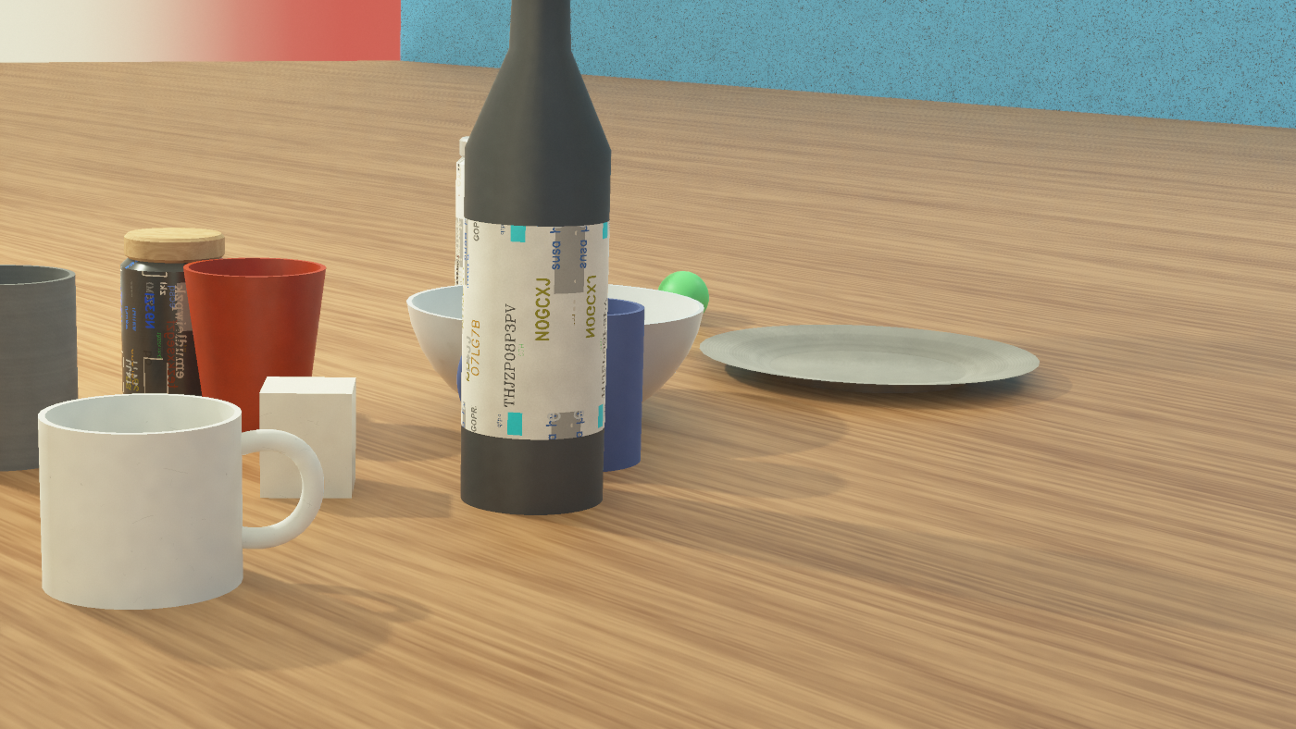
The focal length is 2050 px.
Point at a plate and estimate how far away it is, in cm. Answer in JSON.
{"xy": [869, 357], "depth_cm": 152.0}
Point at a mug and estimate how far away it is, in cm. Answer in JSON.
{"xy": [155, 499], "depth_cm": 87.5}
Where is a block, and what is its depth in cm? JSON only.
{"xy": [314, 423], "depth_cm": 107.2}
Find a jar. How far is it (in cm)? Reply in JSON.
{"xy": [161, 308], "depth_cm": 125.6}
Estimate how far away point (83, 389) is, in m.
1.34
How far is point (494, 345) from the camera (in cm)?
104.6
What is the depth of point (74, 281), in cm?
114.2
